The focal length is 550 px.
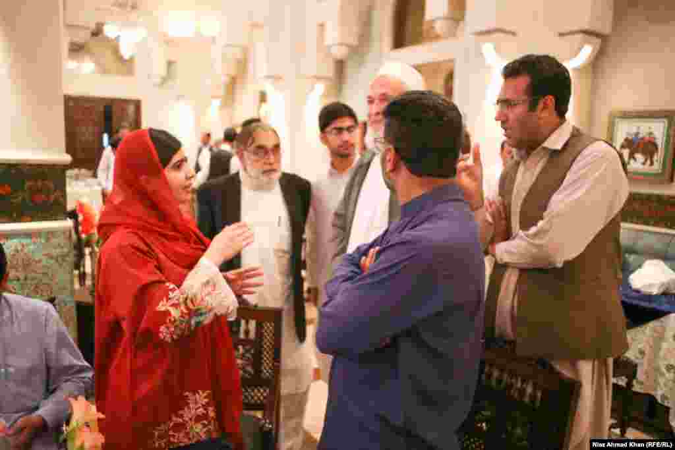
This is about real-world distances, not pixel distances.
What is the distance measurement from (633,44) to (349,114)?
324 centimetres

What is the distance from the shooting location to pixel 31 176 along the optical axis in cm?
271

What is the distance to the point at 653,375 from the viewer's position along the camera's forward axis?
333cm

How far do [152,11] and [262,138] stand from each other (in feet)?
37.9

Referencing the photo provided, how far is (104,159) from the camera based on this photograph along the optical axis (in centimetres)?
797

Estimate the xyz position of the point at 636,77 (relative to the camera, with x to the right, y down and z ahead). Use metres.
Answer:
(2.48, -1.23, 4.58)

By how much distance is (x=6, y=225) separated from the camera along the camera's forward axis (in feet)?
8.59

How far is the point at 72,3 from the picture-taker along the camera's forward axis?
4.47 metres

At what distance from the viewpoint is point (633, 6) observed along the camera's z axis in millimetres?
4609

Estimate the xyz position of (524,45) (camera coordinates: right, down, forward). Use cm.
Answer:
(160, -154, 473)

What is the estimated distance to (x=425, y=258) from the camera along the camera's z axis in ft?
3.66

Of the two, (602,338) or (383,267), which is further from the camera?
(602,338)

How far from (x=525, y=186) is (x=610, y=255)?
331 millimetres

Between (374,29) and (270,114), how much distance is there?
2.10 metres

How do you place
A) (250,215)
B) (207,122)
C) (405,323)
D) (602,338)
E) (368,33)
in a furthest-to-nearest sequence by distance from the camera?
(207,122) > (368,33) > (250,215) > (602,338) > (405,323)

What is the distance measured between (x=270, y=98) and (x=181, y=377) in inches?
288

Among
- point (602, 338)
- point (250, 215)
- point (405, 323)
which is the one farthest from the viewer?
point (250, 215)

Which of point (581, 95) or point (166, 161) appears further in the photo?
point (581, 95)

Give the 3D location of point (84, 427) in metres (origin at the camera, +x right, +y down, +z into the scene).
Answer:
(-0.53, 0.42, 1.15)

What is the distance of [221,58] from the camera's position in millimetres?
10680

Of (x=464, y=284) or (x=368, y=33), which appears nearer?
(x=464, y=284)

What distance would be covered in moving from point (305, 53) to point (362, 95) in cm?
107

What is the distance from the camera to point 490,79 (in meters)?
5.05
